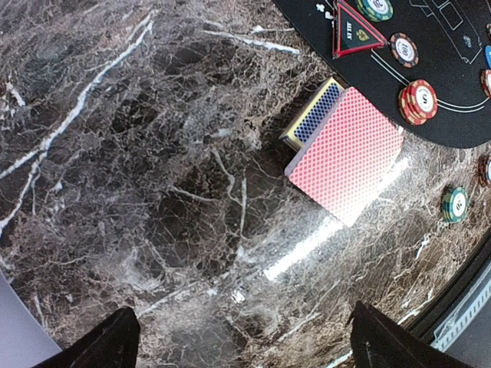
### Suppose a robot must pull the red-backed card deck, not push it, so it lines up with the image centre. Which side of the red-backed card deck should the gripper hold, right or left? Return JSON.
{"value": "left"}

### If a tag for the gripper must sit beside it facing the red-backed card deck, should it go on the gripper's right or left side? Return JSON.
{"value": "right"}

